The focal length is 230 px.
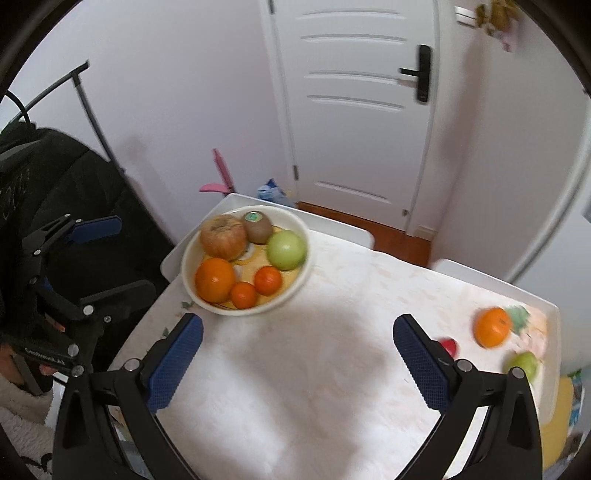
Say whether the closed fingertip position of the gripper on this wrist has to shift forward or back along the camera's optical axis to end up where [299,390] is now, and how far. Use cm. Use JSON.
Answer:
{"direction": "forward", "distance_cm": 9.5}

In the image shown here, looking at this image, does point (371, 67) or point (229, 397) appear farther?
point (371, 67)

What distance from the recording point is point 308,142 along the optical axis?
119.8 centimetres

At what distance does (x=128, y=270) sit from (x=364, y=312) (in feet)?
1.78

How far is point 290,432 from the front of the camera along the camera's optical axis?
0.630 ft

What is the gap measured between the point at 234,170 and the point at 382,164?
757 mm

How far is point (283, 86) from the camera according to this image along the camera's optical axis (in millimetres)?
976

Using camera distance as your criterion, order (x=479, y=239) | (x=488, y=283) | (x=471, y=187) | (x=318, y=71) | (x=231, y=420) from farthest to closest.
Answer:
(x=318, y=71), (x=471, y=187), (x=479, y=239), (x=488, y=283), (x=231, y=420)

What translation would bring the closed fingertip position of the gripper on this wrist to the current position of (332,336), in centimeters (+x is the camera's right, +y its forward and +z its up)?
(4.4, 13.5, -6.8)

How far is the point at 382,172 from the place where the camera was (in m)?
1.11

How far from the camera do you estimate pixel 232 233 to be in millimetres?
306

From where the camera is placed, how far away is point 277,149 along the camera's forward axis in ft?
4.11

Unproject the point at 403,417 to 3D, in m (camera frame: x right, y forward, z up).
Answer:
(0.122, 0.184, -0.187)

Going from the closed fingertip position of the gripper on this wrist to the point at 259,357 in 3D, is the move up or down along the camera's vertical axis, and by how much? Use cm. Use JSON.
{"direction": "down", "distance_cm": 9.4}

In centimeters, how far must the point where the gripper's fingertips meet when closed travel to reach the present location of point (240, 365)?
17.4

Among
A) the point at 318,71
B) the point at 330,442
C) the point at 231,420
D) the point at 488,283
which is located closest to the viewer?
the point at 330,442

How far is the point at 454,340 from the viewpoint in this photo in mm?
209

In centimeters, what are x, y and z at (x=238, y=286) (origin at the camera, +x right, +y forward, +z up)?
(-7.3, 27.7, -4.3)

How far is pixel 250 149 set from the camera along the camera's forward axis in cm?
105.5

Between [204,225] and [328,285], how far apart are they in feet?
0.65

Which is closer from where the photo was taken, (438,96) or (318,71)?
(438,96)

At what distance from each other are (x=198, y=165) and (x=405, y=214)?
113.9 cm

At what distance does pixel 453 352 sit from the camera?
202mm

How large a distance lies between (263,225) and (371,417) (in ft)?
1.00

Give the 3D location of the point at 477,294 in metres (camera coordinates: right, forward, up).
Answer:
(0.274, 0.258, -0.065)

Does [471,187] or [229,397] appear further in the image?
[471,187]

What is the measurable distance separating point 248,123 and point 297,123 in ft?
1.00
